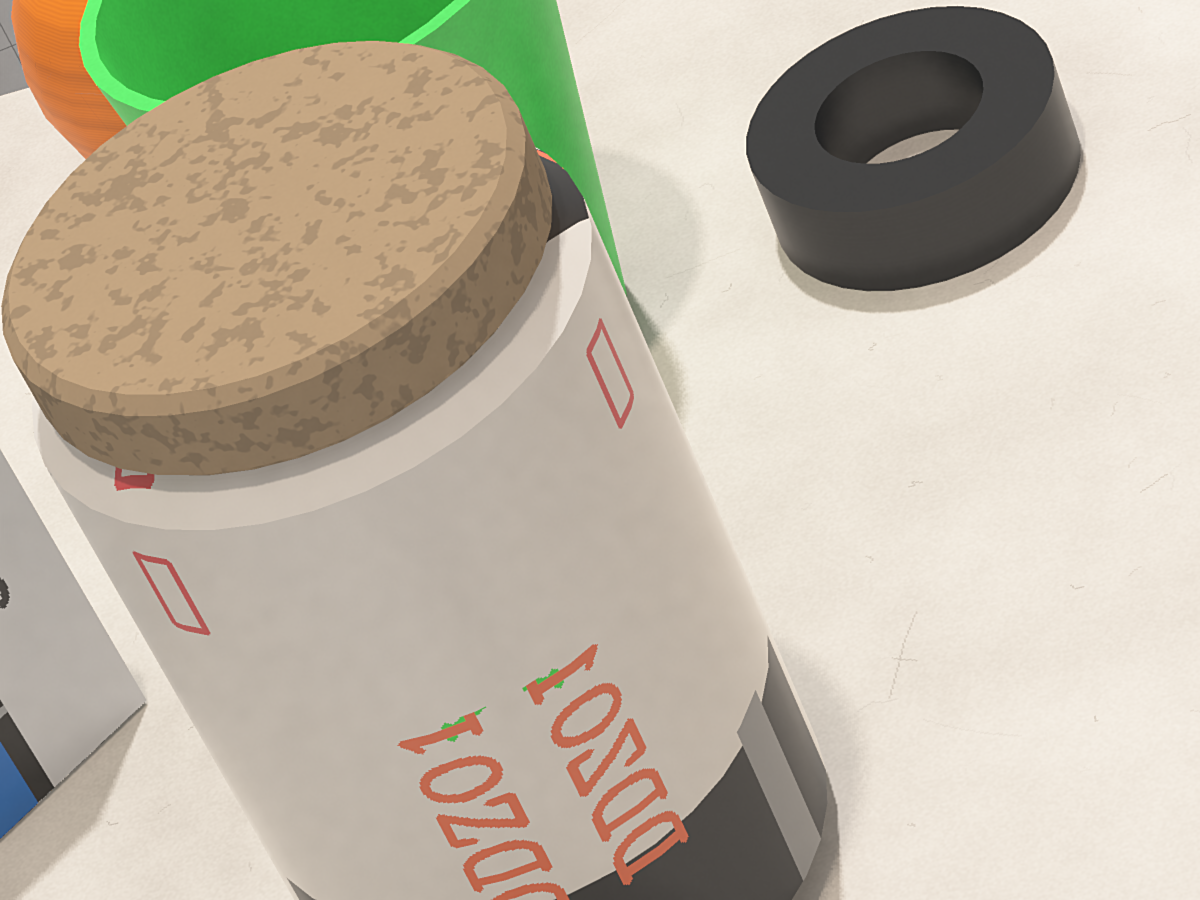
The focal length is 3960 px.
Distance from camera to pixel (685, 412): does it exceed 100 centimetres?
Nope.
Depth to the jar at pixel (407, 496), please. Report lengths in cm.
52.8 centimetres.
Pixel (864, 671) and the jar at pixel (407, 496): distance? Report lengths in cm.
13.9 centimetres.
